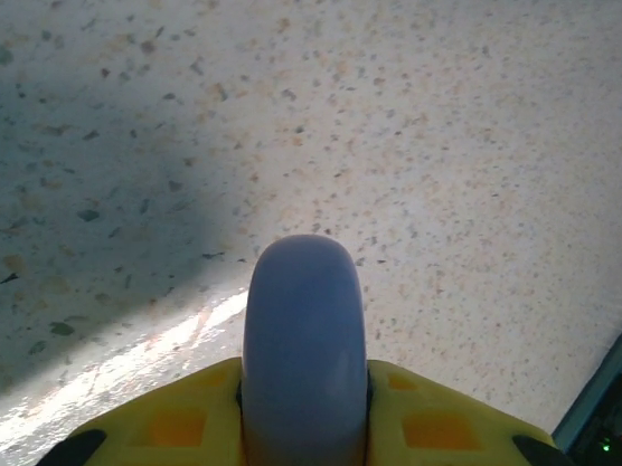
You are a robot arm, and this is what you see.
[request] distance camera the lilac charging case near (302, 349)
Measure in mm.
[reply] 64mm
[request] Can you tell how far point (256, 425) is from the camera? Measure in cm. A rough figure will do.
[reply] 6cm
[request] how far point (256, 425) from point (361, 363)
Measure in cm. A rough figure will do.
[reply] 2cm
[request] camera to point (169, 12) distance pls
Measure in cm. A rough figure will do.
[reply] 10cm
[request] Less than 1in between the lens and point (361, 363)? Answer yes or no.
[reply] No
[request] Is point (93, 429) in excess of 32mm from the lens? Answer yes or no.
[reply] Yes
